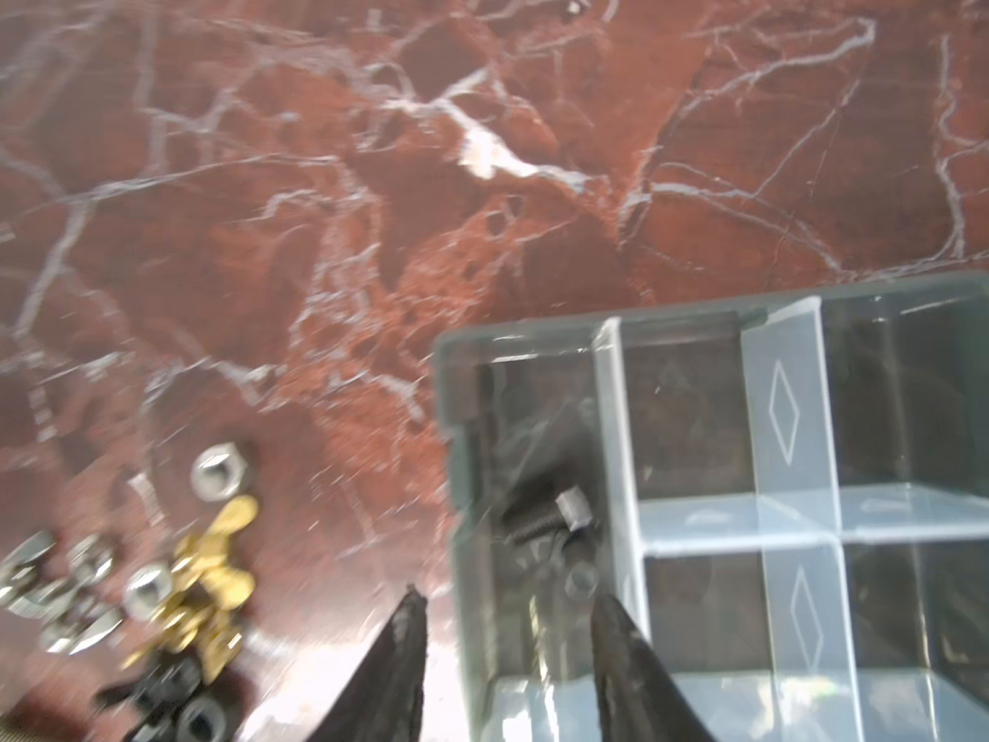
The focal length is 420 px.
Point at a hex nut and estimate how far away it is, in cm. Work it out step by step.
Position in the image: (220, 475)
Edge pixels: (192, 488), (245, 458)
Size in pixels = sqrt((245 - 192)^2 + (488 - 458)^2) = 61 px
Real size: about 3.0 cm
Distance = focal length * real size / size in pixels = 420 * 3.0 / 61 = 20.7 cm
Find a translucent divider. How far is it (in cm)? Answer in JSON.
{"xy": [632, 567], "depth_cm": 14.1}
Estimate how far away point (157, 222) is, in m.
0.230
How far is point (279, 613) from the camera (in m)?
0.213
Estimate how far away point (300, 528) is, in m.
0.214
